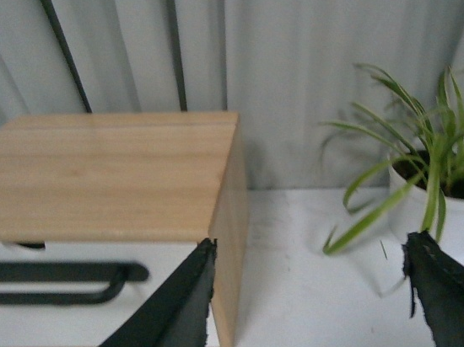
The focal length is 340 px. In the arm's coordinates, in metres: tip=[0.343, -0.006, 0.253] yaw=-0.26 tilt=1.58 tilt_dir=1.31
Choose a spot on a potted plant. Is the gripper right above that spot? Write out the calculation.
Potted plant: at (438, 161)
Going straight down, the gripper lands: below the picture
Gap right in the picture ≈ 0.222 m
Gap up in the picture ≈ 0.335 m
Picture right, in the arm's axes = (cos(yaw), sin(yaw)) = (cos(-0.26), sin(-0.26)) = (0.966, -0.257)
Picture up, in the arm's axes = (-sin(yaw), cos(yaw)) = (0.257, 0.966)
Move = gap right · picture right + gap up · picture up = 0.222 · (0.966, -0.257) + 0.335 · (0.257, 0.966) = (0.301, 0.267) m
Target = tip + move = (0.343, -0.006) + (0.301, 0.267) = (0.644, 0.261) m
Length of the move = √(0.301² + 0.267²) = 0.402 m
Lined up (within 0.02 m)? 0.402 ≥ 0.02, so no
